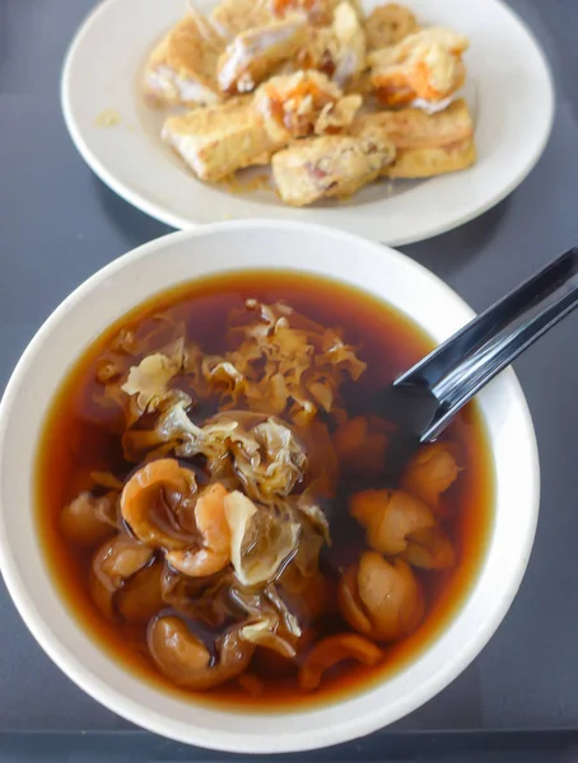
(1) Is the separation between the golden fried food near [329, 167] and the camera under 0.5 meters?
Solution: yes
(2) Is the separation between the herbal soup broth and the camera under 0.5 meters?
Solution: yes
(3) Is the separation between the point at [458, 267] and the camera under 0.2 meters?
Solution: no
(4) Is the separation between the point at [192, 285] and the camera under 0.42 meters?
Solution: yes
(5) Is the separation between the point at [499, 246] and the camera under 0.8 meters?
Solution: yes
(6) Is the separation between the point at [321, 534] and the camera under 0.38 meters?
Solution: yes
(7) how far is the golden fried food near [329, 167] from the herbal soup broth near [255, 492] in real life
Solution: Just about 0.140 meters.
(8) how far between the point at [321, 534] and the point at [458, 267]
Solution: About 0.126 meters apart.
